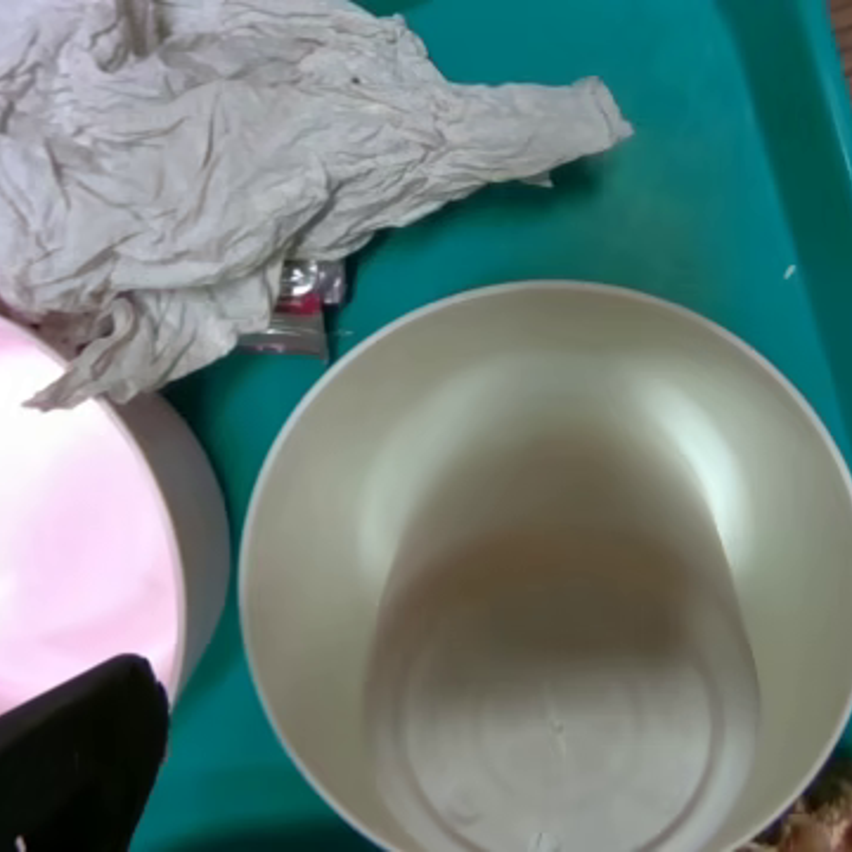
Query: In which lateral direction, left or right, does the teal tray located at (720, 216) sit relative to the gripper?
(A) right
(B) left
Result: A
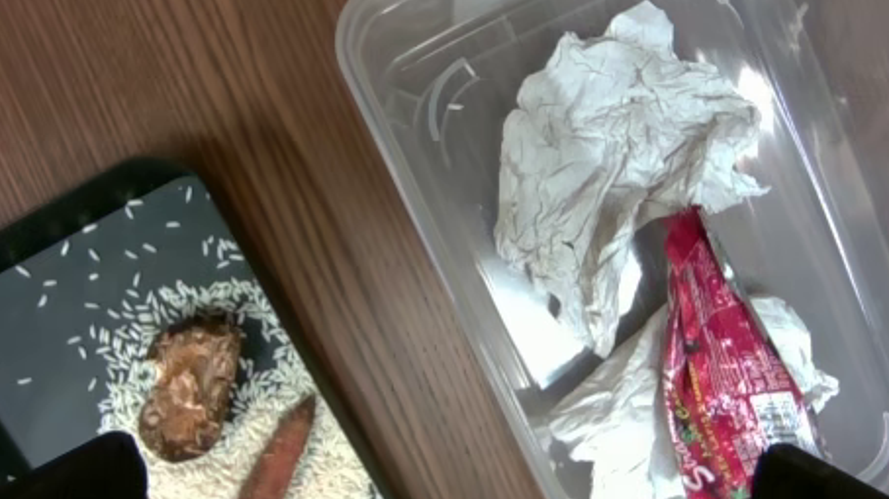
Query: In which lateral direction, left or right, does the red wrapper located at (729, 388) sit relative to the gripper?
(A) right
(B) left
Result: A
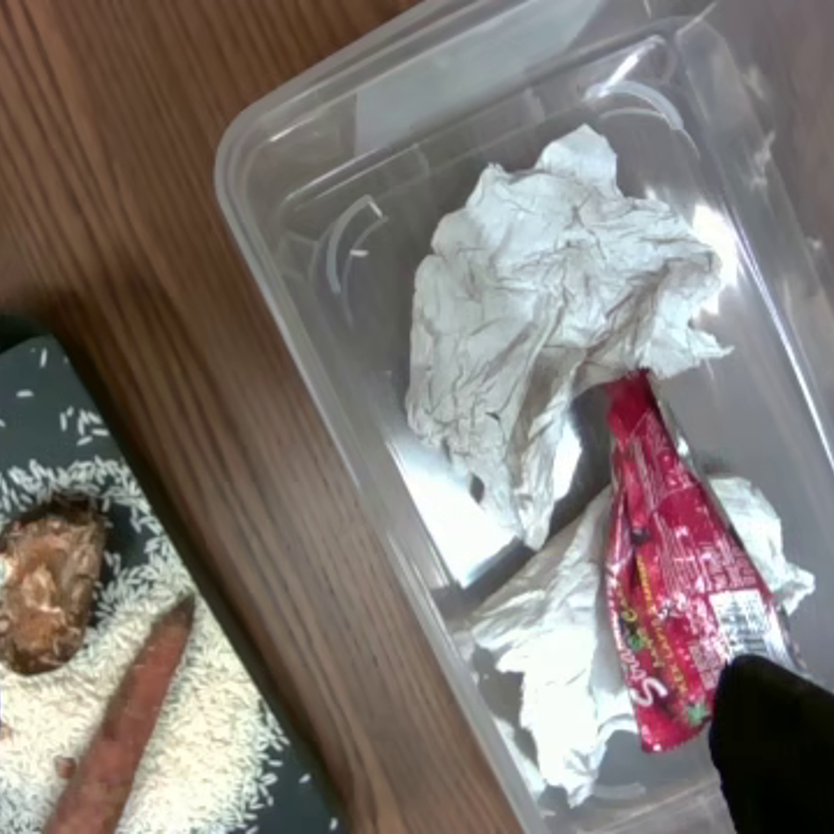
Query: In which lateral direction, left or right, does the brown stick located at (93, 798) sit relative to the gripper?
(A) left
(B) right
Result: A
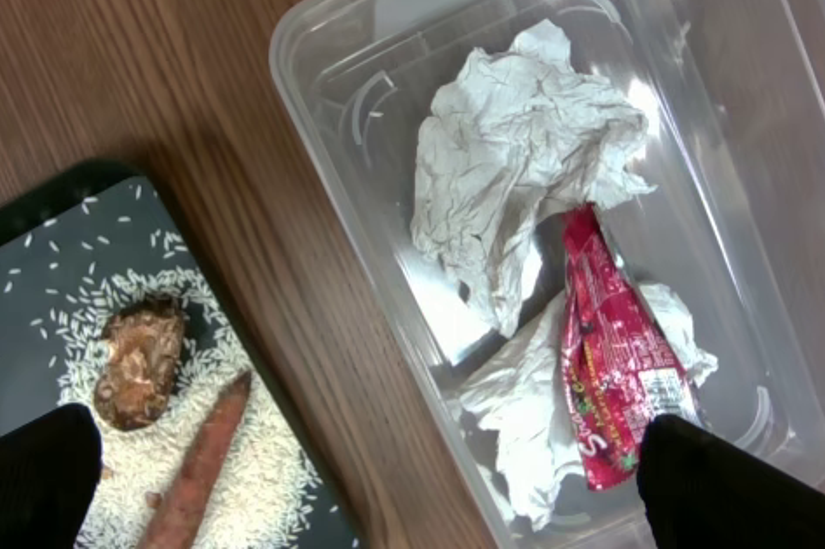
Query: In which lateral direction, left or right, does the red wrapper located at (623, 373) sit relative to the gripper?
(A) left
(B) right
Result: B
